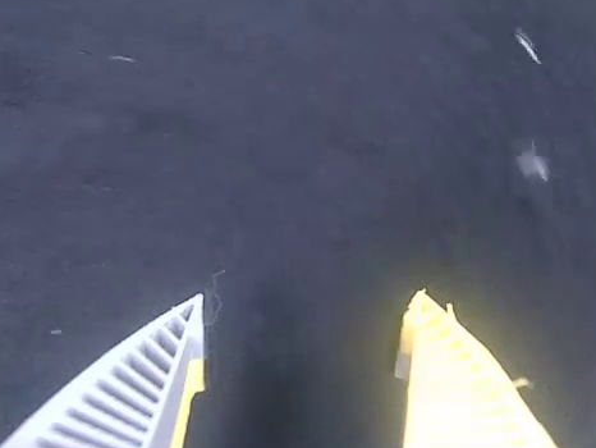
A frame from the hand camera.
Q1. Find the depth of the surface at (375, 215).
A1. 0.172 m.

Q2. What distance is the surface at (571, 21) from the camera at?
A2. 0.185 m.

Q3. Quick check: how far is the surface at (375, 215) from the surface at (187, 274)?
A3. 0.057 m.

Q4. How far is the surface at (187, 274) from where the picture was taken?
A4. 0.158 m.

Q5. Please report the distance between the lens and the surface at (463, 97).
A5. 0.177 m.

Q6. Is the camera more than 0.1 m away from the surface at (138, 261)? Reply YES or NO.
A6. YES.

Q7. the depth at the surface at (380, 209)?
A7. 0.172 m.

